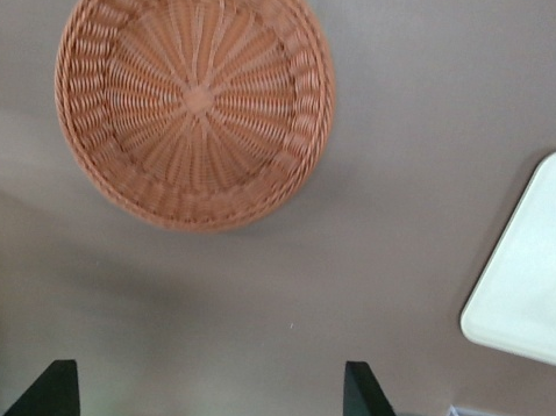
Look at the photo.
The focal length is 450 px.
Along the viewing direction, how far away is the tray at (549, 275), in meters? 0.588
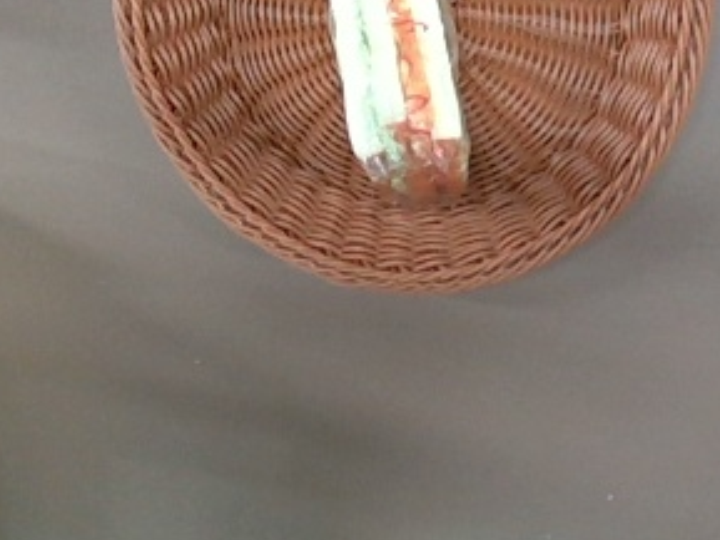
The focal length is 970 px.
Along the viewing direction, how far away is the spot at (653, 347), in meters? 0.562
